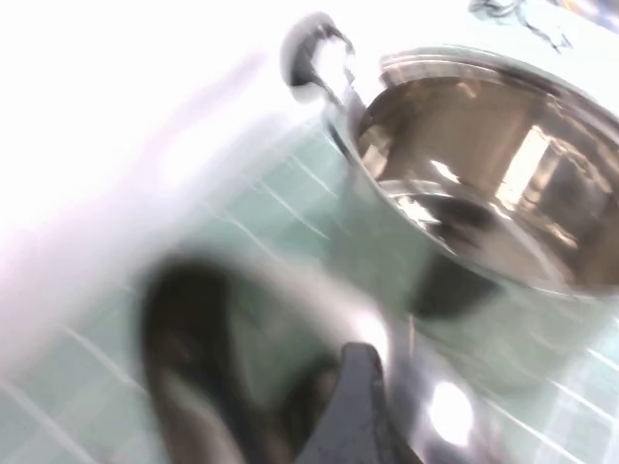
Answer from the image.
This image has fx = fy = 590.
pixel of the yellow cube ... Can't see any yellow cube
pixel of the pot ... (487, 183)
